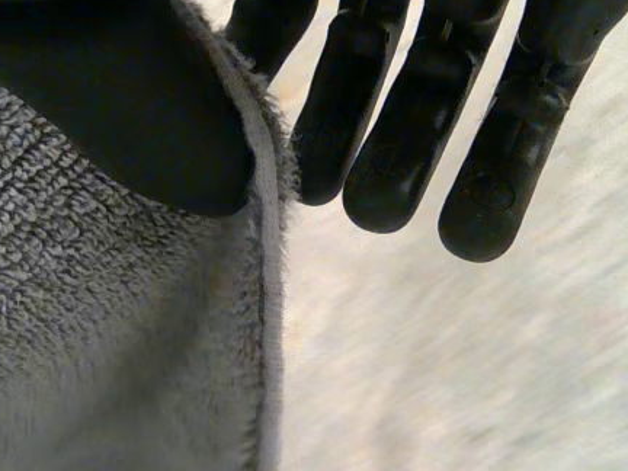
1. Quick check: how far is point x=480, y=397 from point x=615, y=426 in cm?
10.7
2. Looking at this photo, would you say point x=409, y=399 is nearer to the camera than point x=615, y=426? Return a boolean.
false
3. If you measured straight from point x=496, y=401 to point x=348, y=396 with a ruler, what would you get in cm?
14.0
4. Which is the more distant of point x=480, y=397 and point x=410, y=138?
point x=480, y=397
5. What's the depth to point x=348, y=396 in cm?
56.2
6. I'm checking: point x=496, y=401 further than 100 centimeters from the camera? Return a boolean.
false
